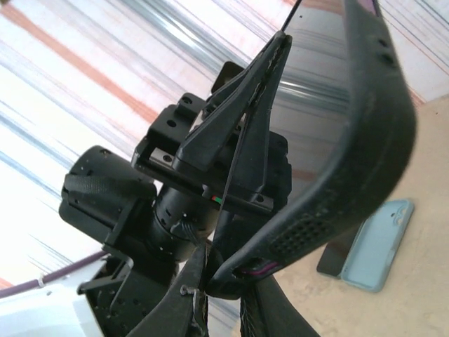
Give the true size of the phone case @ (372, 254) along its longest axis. End to end, the phone case @ (372, 254) spans about 150 millimeters.
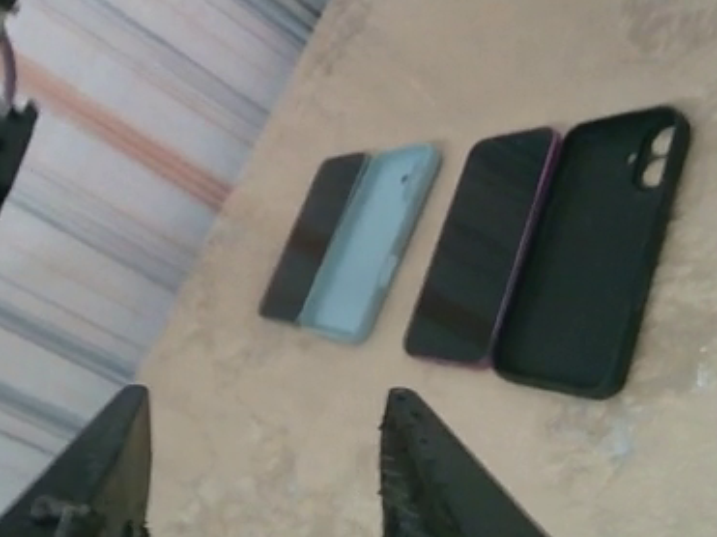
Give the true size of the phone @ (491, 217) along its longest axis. End to end, the phone @ (491, 217) spans about 146 millimeters.
